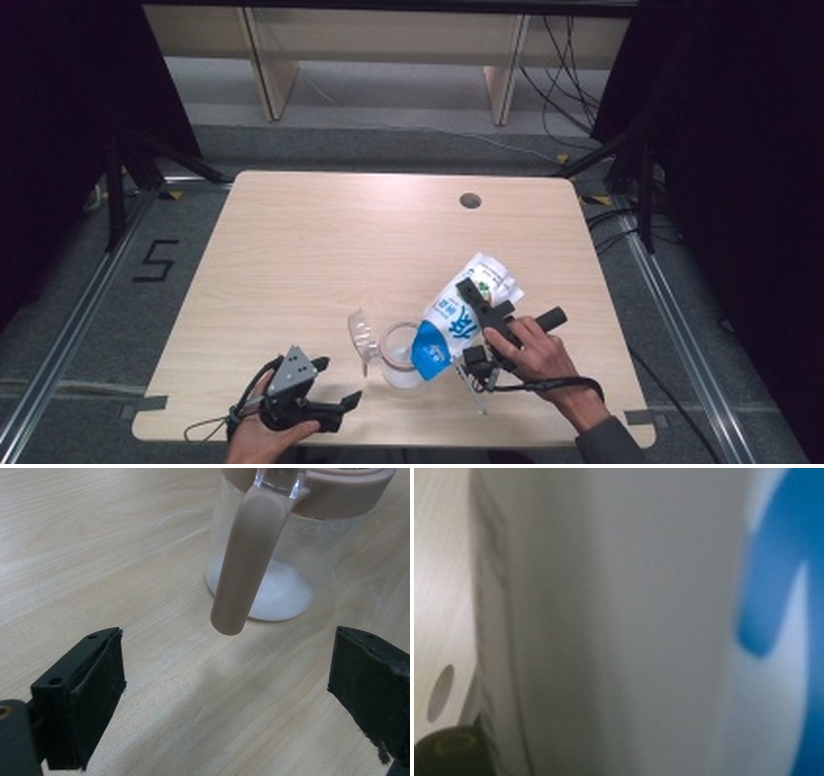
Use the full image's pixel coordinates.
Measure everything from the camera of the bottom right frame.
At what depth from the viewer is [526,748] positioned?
63 mm

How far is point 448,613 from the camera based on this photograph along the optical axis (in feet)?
1.30

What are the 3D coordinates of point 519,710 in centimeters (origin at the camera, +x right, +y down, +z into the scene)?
(-1.2, 1.1, 6.2)

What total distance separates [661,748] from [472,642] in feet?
1.49

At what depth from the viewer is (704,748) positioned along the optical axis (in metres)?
0.05

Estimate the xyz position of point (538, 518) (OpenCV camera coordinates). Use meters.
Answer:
(-0.008, -0.010, 0.050)

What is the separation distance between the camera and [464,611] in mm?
436

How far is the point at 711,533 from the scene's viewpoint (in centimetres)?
4.6

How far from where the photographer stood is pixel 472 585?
0.43 m

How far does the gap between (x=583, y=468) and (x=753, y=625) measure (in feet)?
0.07

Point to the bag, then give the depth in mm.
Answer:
(633, 575), 48 mm

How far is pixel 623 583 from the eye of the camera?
0.05 metres

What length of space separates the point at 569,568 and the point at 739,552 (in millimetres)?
16

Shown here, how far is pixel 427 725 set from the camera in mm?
414
